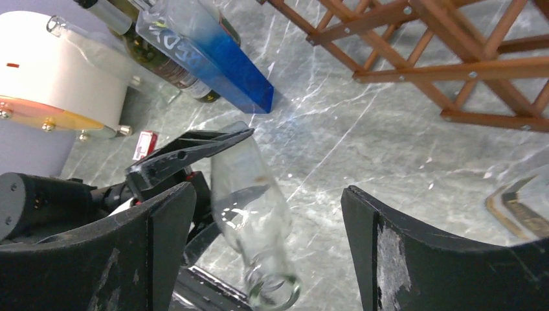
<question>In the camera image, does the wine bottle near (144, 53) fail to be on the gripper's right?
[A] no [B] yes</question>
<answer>B</answer>
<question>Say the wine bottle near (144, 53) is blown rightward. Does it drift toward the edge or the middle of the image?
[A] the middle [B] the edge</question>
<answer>A</answer>
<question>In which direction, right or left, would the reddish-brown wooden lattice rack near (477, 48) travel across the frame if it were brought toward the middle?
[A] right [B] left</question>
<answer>B</answer>
